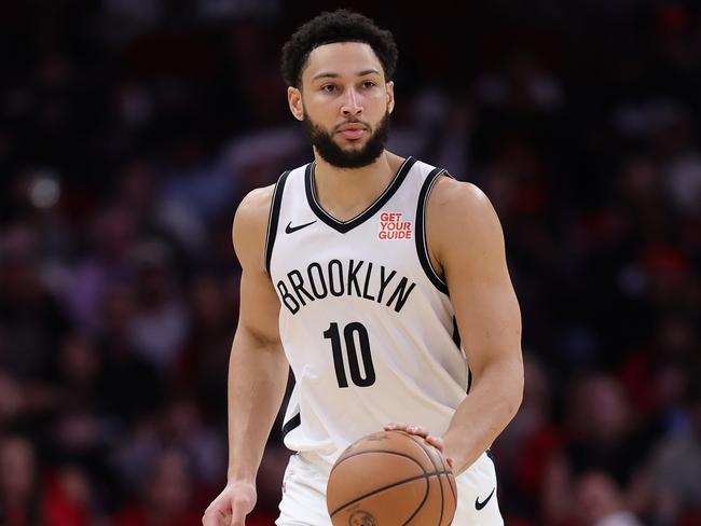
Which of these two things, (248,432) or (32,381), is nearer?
(248,432)

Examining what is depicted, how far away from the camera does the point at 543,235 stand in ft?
70.3

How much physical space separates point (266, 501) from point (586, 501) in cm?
223

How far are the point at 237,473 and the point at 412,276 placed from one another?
3.50 feet

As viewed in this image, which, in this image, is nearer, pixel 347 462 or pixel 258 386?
pixel 347 462

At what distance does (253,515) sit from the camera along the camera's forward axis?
705 inches

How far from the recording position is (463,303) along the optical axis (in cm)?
952

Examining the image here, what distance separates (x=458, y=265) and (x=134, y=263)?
12127 millimetres

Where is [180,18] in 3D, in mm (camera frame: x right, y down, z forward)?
(-1633, -2349, 26656)

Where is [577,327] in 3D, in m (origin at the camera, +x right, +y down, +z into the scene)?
(1.72, 0.49, 21.00)

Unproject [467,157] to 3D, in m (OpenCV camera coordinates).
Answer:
(0.95, -0.85, 22.42)

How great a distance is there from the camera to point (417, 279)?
9703 mm

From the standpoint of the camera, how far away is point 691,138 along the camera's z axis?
75.4 feet

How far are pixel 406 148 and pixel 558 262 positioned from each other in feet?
6.46

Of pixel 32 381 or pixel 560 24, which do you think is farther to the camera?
pixel 560 24

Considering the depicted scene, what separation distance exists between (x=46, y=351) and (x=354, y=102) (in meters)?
11.1

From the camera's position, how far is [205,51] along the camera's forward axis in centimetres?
2569

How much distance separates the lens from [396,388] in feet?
32.1

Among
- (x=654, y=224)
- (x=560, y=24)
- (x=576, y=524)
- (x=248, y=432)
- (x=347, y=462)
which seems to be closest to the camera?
(x=347, y=462)

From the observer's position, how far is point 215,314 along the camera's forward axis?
20.2 metres

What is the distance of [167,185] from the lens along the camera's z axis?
23.4 metres

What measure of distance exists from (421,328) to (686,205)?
12.5 m

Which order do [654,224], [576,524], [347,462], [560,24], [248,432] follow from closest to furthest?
[347,462], [248,432], [576,524], [654,224], [560,24]
